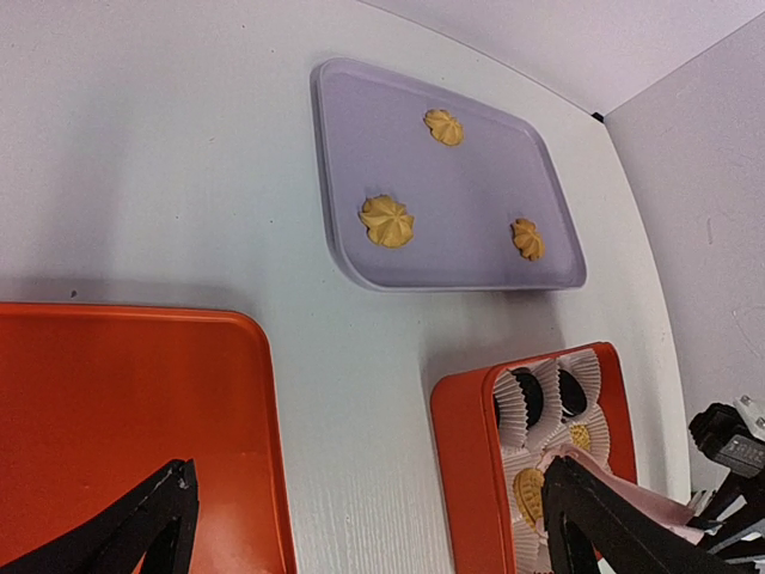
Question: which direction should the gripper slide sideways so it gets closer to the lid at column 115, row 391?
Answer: Left

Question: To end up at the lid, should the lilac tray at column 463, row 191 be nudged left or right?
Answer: Left

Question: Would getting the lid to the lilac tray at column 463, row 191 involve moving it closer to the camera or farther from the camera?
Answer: Farther

